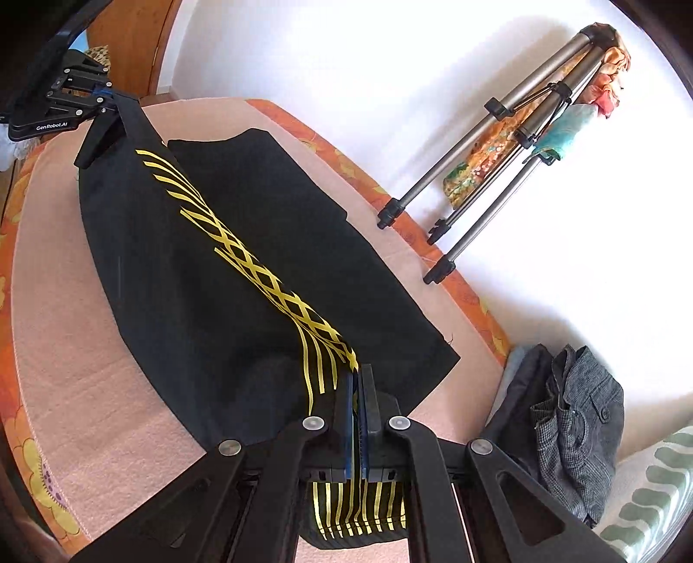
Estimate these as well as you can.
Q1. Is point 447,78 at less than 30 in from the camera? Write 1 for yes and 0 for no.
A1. 1

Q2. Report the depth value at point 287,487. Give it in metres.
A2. 0.047 m

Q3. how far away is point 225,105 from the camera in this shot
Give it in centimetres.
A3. 45.0 cm

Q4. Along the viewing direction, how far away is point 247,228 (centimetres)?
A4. 26.3 cm

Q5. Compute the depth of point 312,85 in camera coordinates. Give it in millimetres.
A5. 446 mm

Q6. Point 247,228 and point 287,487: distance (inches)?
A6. 10.3 in

